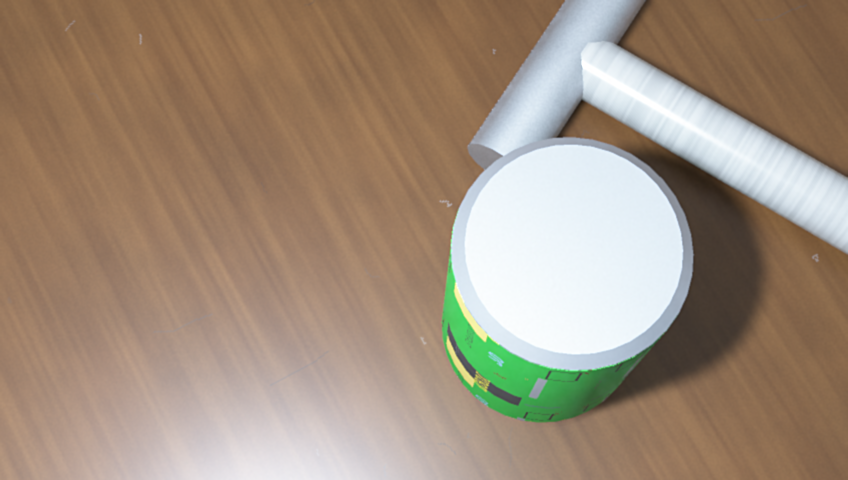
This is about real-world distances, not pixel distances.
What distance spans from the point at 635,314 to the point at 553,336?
0.026 m

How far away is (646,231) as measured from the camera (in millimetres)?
401

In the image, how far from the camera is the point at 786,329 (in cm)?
50.6

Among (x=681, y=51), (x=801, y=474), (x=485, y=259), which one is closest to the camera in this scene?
(x=485, y=259)

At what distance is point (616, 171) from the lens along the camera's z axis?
406 mm

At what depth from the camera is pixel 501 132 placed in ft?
1.637

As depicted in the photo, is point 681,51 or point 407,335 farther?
point 681,51

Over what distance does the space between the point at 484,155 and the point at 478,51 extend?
0.174 ft

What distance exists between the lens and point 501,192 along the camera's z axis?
1.324ft

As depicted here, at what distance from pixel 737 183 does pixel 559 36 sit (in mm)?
89

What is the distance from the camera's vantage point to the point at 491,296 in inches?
15.51

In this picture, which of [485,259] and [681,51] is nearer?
[485,259]

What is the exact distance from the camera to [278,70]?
533mm

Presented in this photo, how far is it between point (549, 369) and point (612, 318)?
24 millimetres

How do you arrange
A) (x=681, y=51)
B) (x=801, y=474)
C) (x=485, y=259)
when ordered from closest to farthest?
(x=485, y=259)
(x=801, y=474)
(x=681, y=51)

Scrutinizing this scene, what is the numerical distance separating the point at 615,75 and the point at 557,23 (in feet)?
0.104

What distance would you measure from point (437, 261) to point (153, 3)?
160mm

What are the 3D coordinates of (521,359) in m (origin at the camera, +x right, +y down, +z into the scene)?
(0.029, 0.036, 0.395)

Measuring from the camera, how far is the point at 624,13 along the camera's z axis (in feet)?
1.703

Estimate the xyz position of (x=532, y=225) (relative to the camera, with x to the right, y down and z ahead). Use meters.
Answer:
(0.033, -0.004, 0.401)

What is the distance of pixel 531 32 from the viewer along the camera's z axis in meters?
0.540

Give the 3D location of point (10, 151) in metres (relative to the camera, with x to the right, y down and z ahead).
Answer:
(-0.163, -0.035, 0.522)

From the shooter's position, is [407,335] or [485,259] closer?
[485,259]
